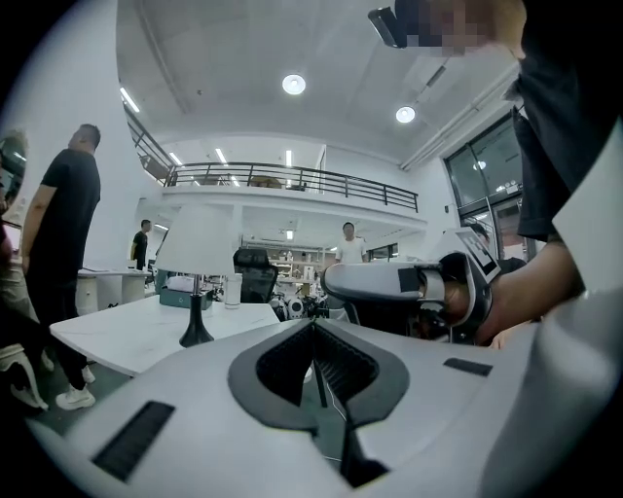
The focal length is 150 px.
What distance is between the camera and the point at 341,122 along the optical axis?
3.442 metres

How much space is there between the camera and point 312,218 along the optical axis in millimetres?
3674

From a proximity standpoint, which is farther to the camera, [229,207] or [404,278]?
[229,207]

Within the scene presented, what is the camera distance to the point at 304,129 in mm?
3586

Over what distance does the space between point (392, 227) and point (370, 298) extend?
15.004 ft

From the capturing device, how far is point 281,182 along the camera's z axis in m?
3.609

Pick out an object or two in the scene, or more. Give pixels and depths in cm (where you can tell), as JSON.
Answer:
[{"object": "white shade", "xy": [200, 239], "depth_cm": 27.5}, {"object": "white table", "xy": [117, 335]}, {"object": "black office chair", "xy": [256, 272], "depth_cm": 127.5}, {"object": "white cup", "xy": [231, 289], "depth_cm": 65.8}, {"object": "teal box", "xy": [179, 296], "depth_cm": 51.8}]

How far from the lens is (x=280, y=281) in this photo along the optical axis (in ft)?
10.684

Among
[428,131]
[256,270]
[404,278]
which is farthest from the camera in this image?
[428,131]

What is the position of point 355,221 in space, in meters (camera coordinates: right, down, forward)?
(1.184, -0.719, 3.742)

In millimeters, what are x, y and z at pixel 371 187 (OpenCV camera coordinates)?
(1746, -1771, 3890)

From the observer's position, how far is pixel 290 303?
257.9 centimetres

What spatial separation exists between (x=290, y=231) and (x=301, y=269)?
127.8 cm

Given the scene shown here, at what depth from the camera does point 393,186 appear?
13.408 feet

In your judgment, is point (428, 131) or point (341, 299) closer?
point (341, 299)

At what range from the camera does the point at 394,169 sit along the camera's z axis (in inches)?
166.28

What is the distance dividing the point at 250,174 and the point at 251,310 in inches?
147.38

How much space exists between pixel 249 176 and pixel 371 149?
3822 mm
